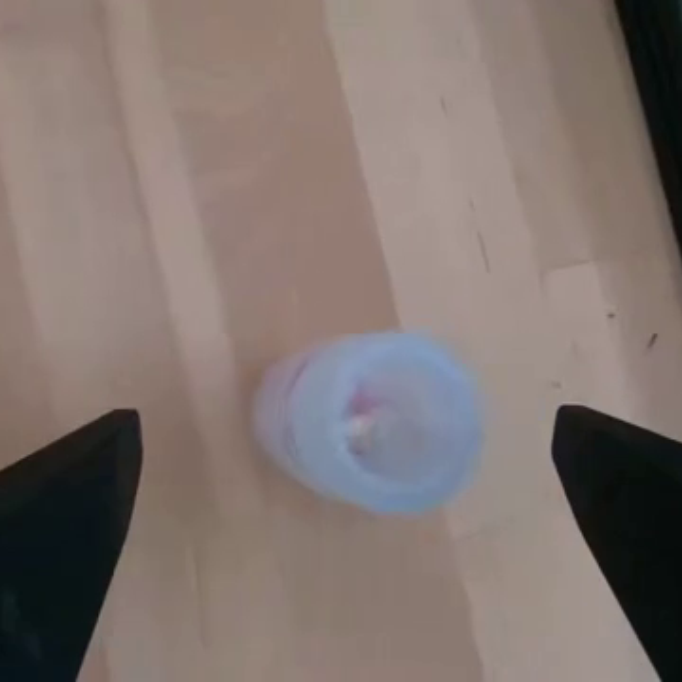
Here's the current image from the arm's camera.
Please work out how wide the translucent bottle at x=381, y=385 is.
31 mm
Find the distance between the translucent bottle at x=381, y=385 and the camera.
110 mm
